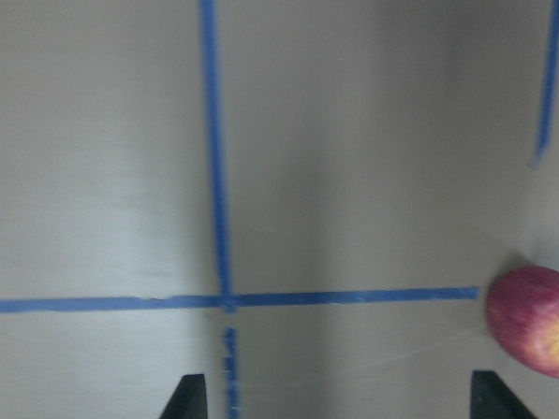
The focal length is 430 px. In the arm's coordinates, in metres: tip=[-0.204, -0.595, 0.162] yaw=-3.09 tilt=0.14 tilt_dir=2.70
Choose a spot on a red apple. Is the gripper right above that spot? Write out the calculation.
Red apple: pixel (541, 312)
Going straight down, the gripper lands at: (291, 261)
Offset right in the image ≈ 0.168 m
Offset up in the image ≈ -0.030 m
Image right, in the arm's axes = (cos(yaw), sin(yaw)) = (cos(-3.09), sin(-3.09)) = (-0.999, -0.052)
Image up, in the arm's axes = (-sin(yaw), cos(yaw)) = (0.052, -0.999)
Move = offset right × image right + offset up × image up = 0.168 × (-0.999, -0.052) + (-0.030) × (0.052, -0.999) = (-0.169, 0.021) m
Target = tip + move = (-0.204, -0.595) + (-0.169, 0.021) = (-0.373, -0.574) m
Length of the move = √((-0.169)² + 0.021²) = 0.170 m
Lined up (within 0.02 m)? 0.170 ≥ 0.02, so no
